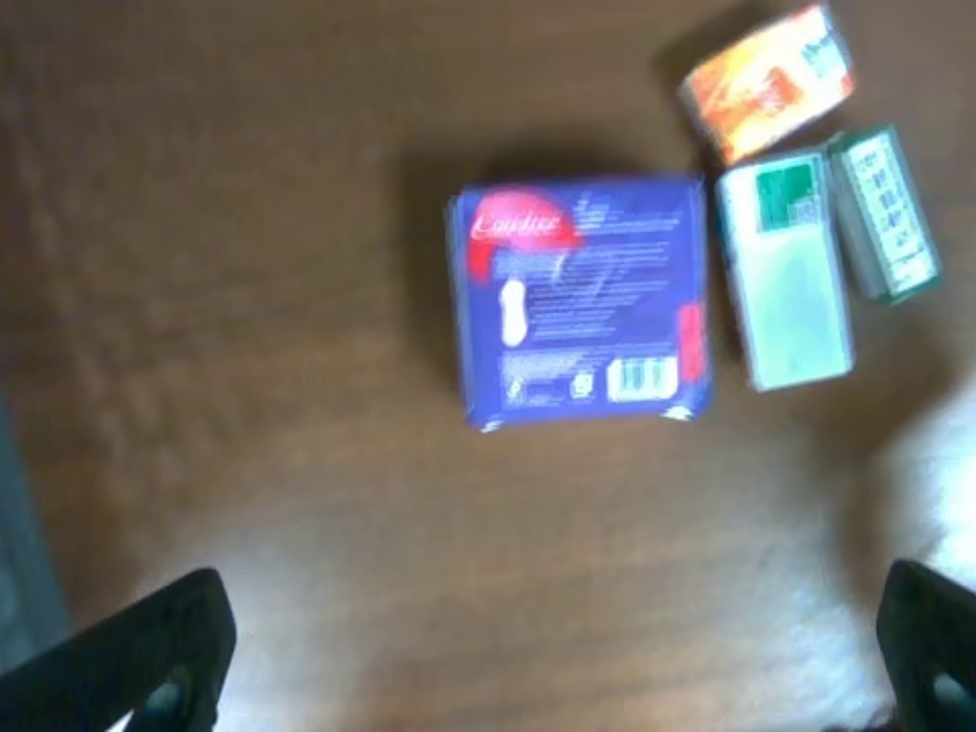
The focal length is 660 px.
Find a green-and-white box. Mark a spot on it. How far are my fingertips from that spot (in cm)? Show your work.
Where the fingertips would meet: pixel (554, 600), depth ≈ 9.5 cm
Green-and-white box: pixel (773, 194), depth ≈ 35.7 cm
Forward = object depth − fingertip depth = 35.7 − 9.5 = 26.2 cm
Right of the fingertips ≈ 11.6 cm
Down from the fingertips ≈ -12.7 cm
Distance = √(forward² + right² + down²) = √(26.2² + 11.6² + (-12.7)²) = 31.3 cm
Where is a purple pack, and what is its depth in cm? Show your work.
Location: (580, 251)
Edge pixels: (458, 309), (704, 296)
Size in pixels = √((704 − 458)² + (309 − 296)²) = 246 px
True size ≈ 12.2 cm
Distance from the camera = focal length × true size / size in pixels = 660 × 12.2 / 246 = 32.7 cm
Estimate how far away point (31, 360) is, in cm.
37.6
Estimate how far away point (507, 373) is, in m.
0.33
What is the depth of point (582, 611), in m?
0.41
